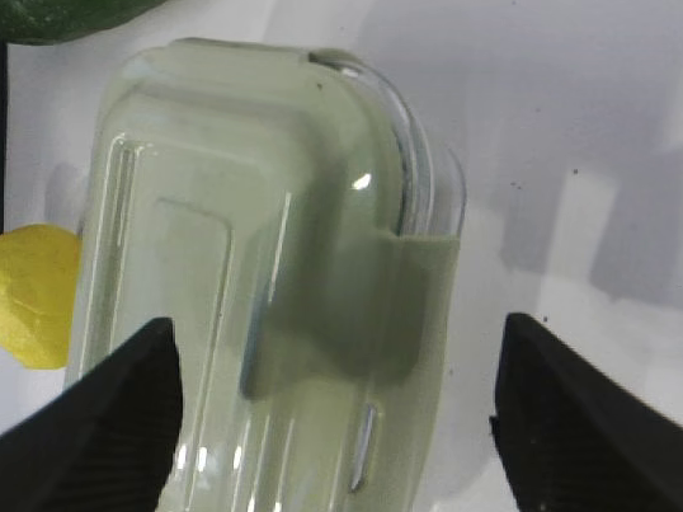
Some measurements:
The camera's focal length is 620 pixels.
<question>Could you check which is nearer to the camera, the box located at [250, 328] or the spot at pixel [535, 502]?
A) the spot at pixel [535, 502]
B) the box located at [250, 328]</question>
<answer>A</answer>
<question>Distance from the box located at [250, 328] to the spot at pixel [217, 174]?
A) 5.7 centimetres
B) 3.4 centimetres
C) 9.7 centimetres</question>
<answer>B</answer>
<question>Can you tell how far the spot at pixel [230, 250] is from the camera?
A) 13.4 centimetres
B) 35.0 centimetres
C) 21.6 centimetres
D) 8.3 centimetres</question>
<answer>A</answer>
